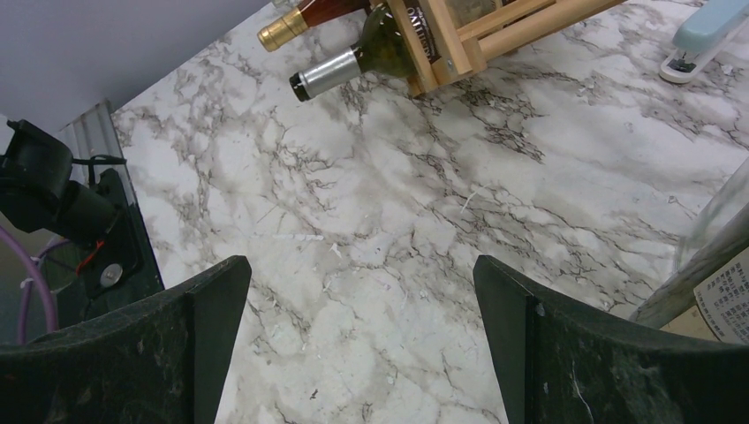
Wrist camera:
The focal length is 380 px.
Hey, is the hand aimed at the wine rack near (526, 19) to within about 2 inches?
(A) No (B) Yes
(A) No
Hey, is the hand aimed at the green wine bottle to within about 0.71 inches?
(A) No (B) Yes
(A) No
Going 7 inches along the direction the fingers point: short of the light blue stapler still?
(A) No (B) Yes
(B) Yes
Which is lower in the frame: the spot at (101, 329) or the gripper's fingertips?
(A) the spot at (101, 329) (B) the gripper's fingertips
(A) the spot at (101, 329)
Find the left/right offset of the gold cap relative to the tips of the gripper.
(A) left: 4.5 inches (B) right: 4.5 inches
(A) left: 4.5 inches
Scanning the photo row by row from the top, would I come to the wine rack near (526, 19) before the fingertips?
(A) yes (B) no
(A) yes
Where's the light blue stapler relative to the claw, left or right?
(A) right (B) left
(A) right
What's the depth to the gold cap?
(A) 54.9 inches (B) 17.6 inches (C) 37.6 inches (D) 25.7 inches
(B) 17.6 inches
